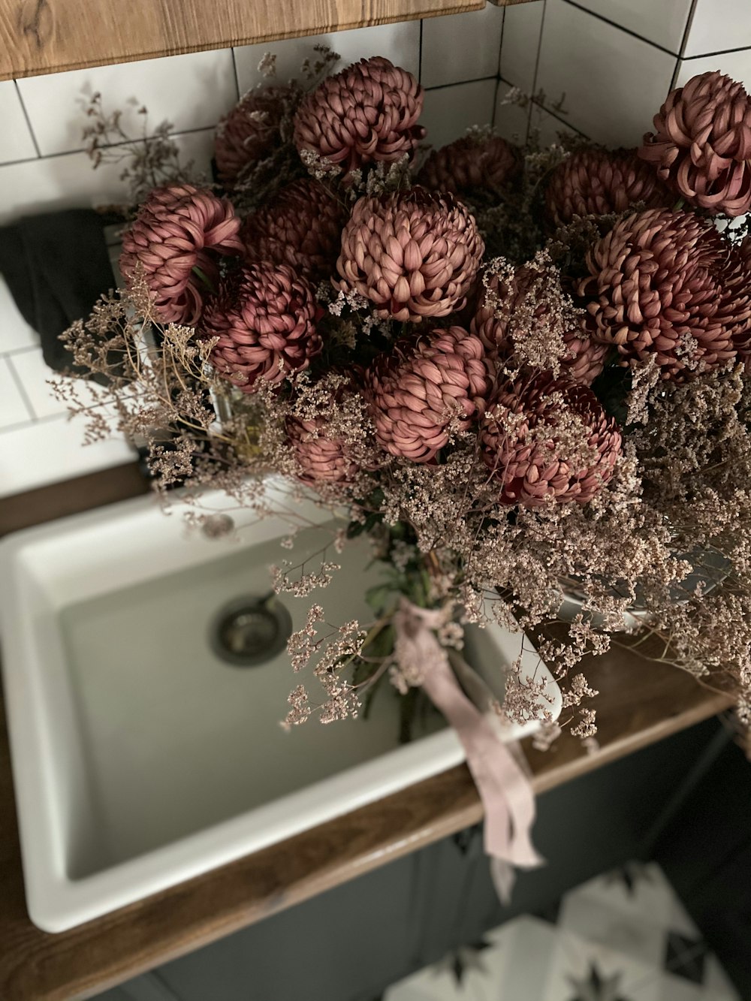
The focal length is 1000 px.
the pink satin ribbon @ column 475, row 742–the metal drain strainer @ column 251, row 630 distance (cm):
35.1
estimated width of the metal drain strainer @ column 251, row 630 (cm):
10.0
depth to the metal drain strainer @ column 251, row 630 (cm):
120.5
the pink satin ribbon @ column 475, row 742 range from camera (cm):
96.6
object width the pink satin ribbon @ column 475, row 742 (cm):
3.5
